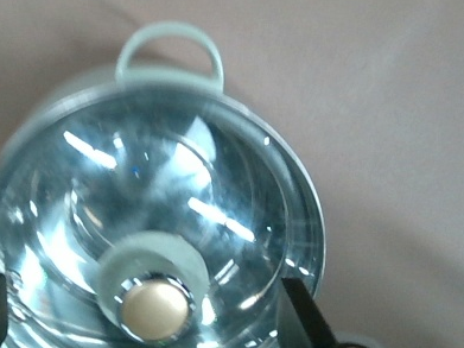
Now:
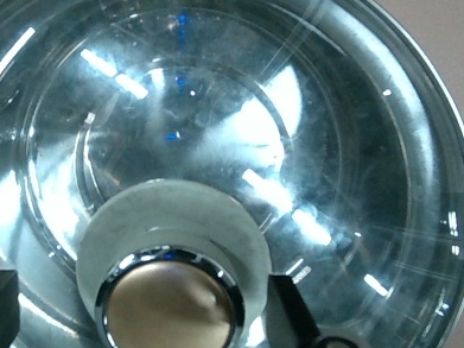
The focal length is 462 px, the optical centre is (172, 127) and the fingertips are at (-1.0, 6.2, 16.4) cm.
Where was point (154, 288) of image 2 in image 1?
[144, 298]
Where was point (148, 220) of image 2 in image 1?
[133, 260]
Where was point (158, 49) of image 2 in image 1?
[116, 127]
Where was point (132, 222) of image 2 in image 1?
[126, 262]
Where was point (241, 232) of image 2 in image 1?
[186, 258]
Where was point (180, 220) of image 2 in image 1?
[151, 257]
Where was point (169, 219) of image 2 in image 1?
[145, 258]
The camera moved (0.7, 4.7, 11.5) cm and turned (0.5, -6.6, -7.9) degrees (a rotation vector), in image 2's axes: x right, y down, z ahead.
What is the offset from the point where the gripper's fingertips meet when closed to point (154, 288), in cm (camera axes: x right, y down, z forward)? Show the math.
Same point in image 1: (144, 298)
Lens distortion: small, but the parallax is too slight for a reliable depth
Depth ≈ 13.9 cm
Right of the camera = (x - centre x) × depth / focal length = (154 - 172) × 13.9 / 462 = -0.5 cm
Down from the camera = (y - centre y) × depth / focal length = (288 - 127) × 13.9 / 462 = 4.8 cm
From the fingertips = (right, down, depth) - fingertips = (-0.5, 4.8, 13.9) - (-1.0, 6.2, 16.4) = (0.5, -1.4, -2.5) cm
Would closing now pinch that exact spot? maybe
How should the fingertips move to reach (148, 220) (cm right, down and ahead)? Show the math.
Same point in image 1: (133, 260)
Lens distortion: small
Corrected for the turn = (133, 260) rotated by (-0.5, 6.6, 7.9) degrees = (168, 261)
Parallax in y = 261 - 220 = 41 px
Pixels from centre = 261 - 127 = 134 px
Depth = (focal length × move down - pixels from centre × move ahead) / parallax = (462 × 4.7 - 134 × 11.5) / 41 = (2171.4 - 1541) / 41 = 630.4 / 41 = 15.4 cm
Right of the camera = (x - centre x) × depth / focal length = (148 - 172) × 15.4 / 462 = -0.8 cm
Down from the camera = (y - centre y) × depth / focal length = (220 - 127) × 15.4 / 462 = 3.1 cm
From the fingertips = (right, down, depth) - fingertips = (-0.8, 3.1, 15.4) - (-1.0, 6.2, 16.4) = (0.2, -3.1, -1.0) cm
Would closing now pinch that exact spot? no
